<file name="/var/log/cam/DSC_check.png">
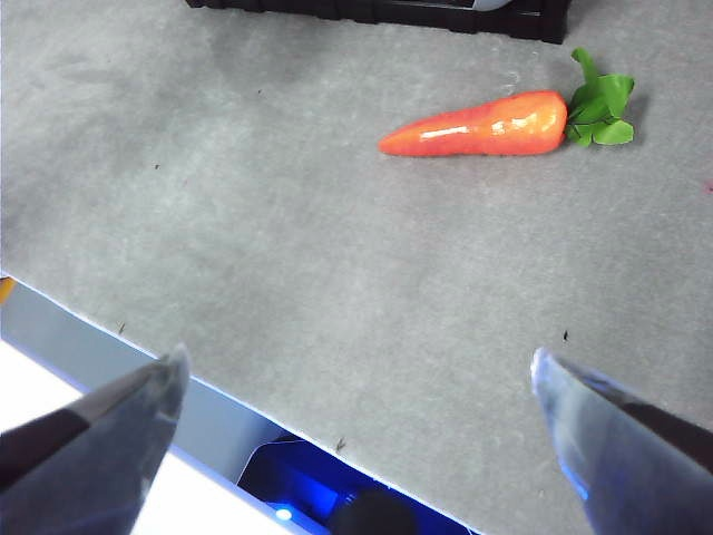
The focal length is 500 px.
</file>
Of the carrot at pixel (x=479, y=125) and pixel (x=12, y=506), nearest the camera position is pixel (x=12, y=506).
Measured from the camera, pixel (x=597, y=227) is 34 cm away.
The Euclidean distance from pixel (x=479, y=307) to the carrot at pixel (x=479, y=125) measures 13 cm.
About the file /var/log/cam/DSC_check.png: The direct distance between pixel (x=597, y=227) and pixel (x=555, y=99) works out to 9 cm.
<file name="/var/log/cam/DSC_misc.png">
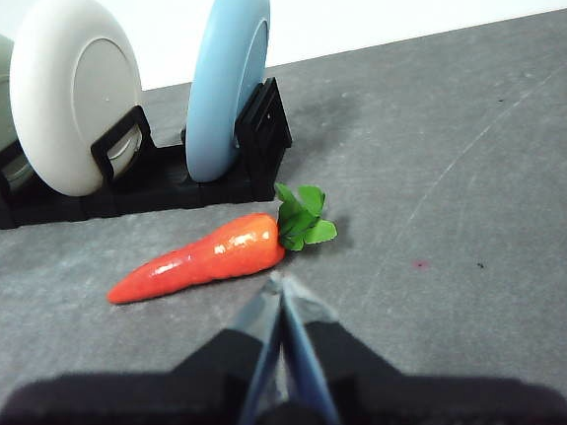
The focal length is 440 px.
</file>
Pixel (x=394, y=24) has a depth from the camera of 70 cm.
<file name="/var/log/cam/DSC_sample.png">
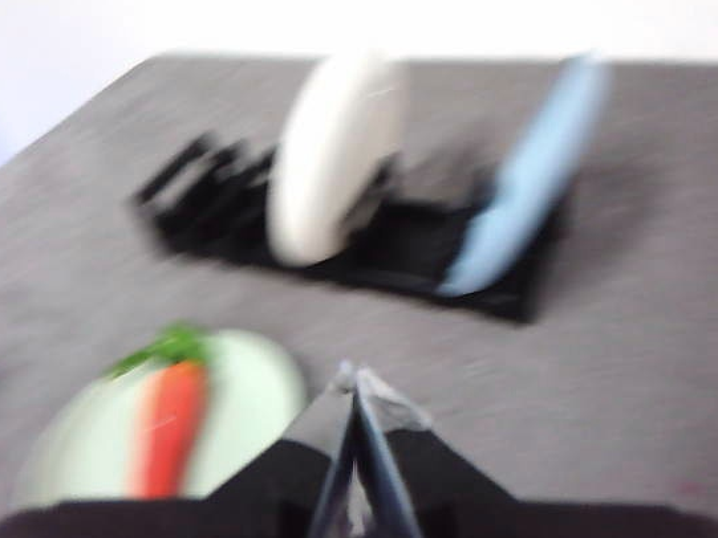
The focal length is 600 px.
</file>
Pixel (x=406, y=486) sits 8 cm from the camera.
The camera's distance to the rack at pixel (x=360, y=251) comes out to 56 cm.
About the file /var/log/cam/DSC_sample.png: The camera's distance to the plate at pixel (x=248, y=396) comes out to 48 cm.
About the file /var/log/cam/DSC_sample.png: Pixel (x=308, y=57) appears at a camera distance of 93 cm.
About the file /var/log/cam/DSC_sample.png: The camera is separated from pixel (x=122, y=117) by 91 cm.
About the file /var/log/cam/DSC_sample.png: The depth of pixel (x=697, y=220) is 53 cm.
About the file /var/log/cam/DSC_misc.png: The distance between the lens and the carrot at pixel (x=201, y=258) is 32 cm.
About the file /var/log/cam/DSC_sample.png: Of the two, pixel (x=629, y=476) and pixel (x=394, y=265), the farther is pixel (x=394, y=265).
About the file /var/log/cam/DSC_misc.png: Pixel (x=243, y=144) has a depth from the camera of 39 cm.
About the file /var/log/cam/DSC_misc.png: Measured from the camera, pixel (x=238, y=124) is 37 cm away.
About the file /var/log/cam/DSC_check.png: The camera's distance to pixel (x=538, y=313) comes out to 33 cm.
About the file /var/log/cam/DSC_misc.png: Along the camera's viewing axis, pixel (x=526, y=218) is 31 cm out.
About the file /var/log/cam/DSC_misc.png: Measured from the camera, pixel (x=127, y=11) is 76 cm away.
